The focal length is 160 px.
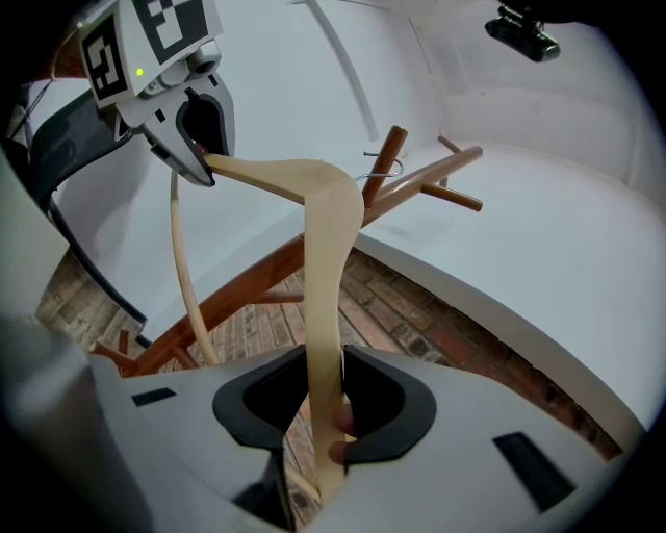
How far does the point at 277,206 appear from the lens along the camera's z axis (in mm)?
766

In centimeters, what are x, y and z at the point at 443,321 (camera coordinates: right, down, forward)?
(26.5, 13.0, 32.1)

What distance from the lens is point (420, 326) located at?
1.108ft

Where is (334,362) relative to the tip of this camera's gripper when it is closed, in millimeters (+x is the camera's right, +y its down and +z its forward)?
(8, 7, -17)

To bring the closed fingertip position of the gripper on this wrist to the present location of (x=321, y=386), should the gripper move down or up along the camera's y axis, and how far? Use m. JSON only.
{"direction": "down", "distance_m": 0.020}

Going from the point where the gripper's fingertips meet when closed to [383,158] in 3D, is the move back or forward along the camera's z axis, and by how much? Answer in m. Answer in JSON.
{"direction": "forward", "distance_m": 0.024}

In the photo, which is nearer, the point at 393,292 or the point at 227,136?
the point at 227,136

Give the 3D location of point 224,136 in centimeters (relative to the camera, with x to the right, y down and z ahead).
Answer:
(-12.0, -14.3, 12.2)

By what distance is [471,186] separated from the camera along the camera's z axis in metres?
0.413

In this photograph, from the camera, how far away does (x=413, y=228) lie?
38.5 cm

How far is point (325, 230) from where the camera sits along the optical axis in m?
0.108

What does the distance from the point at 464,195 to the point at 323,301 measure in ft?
0.784

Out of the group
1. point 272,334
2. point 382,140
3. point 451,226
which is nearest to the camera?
point 451,226

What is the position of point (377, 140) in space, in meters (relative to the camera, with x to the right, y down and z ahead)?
(0.296, -0.858, 0.874)

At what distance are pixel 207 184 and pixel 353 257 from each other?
54.5 centimetres

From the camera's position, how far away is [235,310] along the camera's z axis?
0.145 metres

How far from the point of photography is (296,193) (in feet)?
0.379

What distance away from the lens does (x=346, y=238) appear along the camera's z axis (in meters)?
0.108

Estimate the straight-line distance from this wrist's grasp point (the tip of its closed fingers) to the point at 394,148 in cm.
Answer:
17.6

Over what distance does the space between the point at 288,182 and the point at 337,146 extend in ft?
3.106

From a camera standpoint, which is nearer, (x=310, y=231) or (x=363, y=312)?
(x=310, y=231)

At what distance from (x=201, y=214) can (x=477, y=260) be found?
103.2 cm

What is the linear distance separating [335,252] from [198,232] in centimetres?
87.7

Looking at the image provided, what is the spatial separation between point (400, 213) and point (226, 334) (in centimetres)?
81.3

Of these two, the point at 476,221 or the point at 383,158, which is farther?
the point at 476,221

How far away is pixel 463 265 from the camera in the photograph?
9.80 inches

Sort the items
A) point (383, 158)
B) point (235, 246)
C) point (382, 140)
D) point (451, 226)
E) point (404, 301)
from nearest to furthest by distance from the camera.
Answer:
point (383, 158)
point (451, 226)
point (404, 301)
point (235, 246)
point (382, 140)
